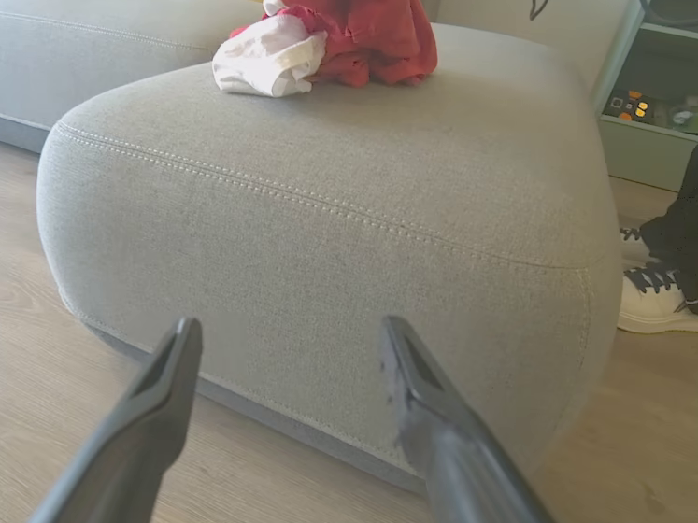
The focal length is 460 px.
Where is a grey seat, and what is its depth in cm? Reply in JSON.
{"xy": [315, 188], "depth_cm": 36.6}
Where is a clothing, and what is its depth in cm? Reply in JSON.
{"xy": [353, 19], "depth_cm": 43.5}
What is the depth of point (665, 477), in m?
0.585
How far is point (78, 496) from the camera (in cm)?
6.2
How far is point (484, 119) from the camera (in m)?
0.454
